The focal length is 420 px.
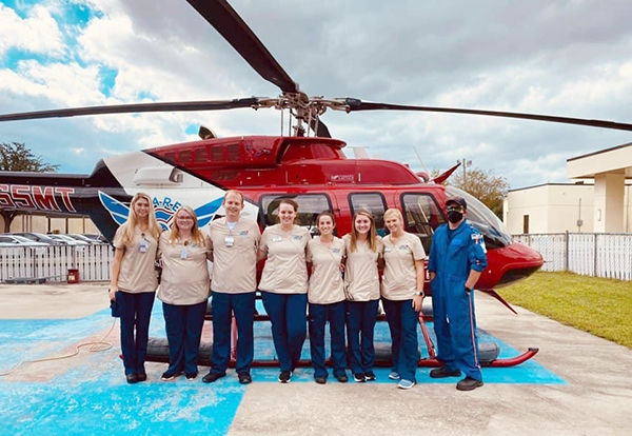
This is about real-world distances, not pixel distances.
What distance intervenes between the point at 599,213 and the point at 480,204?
57.5ft

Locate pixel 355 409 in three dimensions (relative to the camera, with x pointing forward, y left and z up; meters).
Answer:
(3.61, -0.34, -1.64)

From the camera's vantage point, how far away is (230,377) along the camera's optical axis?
4.34 m

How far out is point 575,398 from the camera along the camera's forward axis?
391 cm

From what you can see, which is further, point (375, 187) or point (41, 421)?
point (375, 187)

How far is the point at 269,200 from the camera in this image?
5113mm

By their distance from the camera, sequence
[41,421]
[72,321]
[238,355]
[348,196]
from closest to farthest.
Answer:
[41,421]
[238,355]
[348,196]
[72,321]

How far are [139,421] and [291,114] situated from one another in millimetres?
3810

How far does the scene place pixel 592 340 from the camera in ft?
19.8

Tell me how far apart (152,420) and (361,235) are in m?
2.41

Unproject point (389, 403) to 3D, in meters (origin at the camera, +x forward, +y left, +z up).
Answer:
(3.72, -0.65, -1.64)

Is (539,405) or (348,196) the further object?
(348,196)

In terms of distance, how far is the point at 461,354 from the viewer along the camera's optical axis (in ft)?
13.4

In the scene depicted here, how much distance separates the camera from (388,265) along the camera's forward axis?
13.5 feet

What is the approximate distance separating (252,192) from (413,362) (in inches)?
106

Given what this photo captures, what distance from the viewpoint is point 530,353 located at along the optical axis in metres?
4.69

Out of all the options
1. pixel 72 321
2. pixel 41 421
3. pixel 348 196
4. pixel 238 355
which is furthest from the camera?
pixel 72 321

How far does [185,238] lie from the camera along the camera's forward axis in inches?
163

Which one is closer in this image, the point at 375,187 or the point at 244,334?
the point at 244,334

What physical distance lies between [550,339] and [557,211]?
30.8 metres

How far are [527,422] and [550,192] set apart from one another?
1335 inches

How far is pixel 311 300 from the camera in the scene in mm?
4035

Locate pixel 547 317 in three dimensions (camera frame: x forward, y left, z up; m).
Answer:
(7.68, -4.21, -1.81)
